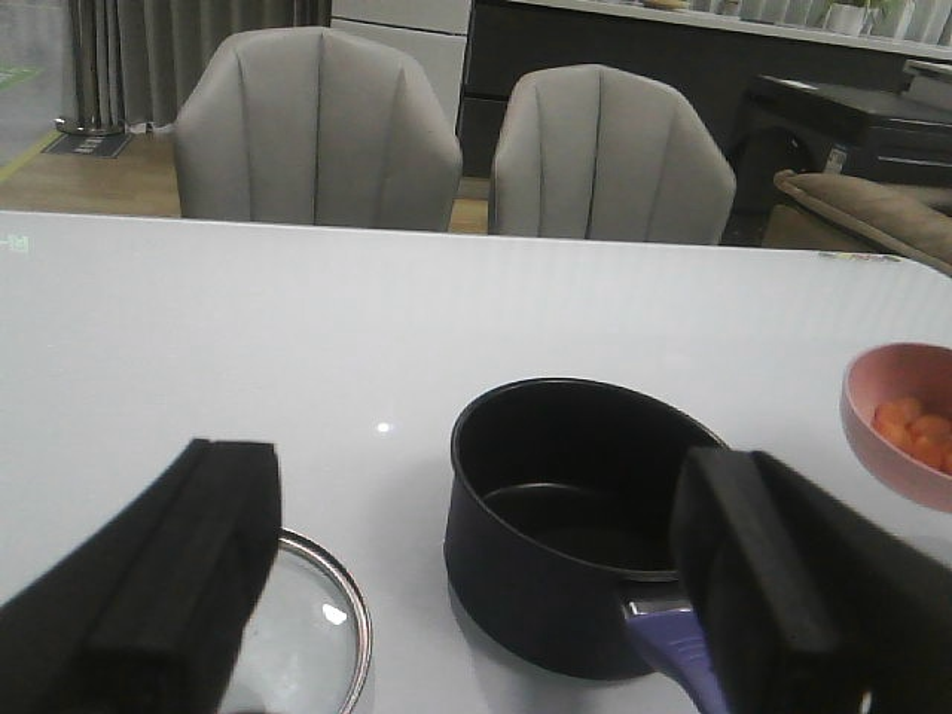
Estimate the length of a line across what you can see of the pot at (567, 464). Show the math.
Real span ≈ 17.6 cm
Edge pixels: (581, 379), (586, 676)
Apparent span = √((586 - 581)² + (676 - 379)²) = 297 px
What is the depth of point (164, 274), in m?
0.732
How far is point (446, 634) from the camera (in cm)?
39.5
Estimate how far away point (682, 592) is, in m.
0.337
